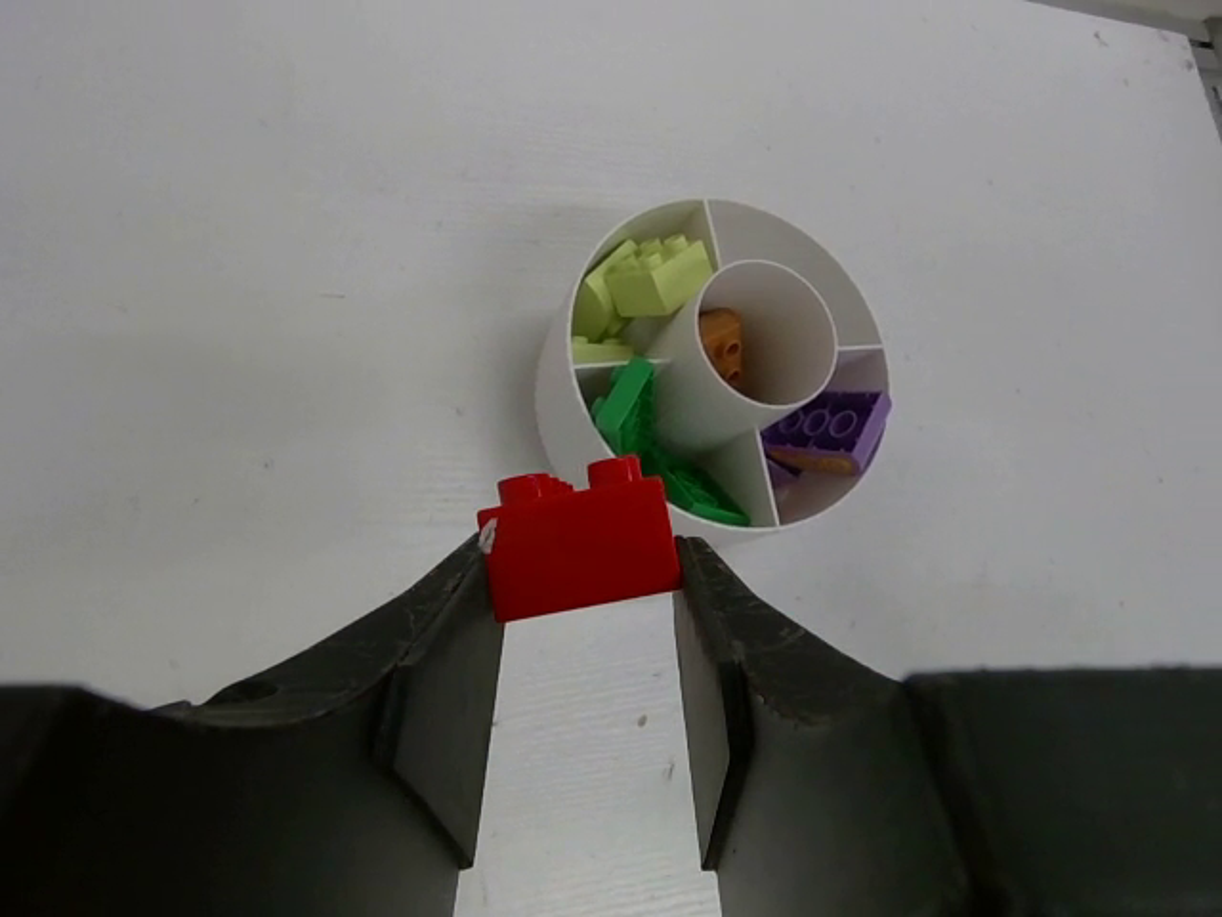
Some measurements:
Please estimate the real-world length of the red lego, taking its longest visible dimension.
3.1 cm
Does the red lego fit in 5 cm of space side to side? Answer yes or no.
yes
which is nearer, the red lego or the orange-brown brick seen at (718,323)
the red lego
In this picture, how far from the camera is the purple brick seen at (833,434)?
31.9 cm
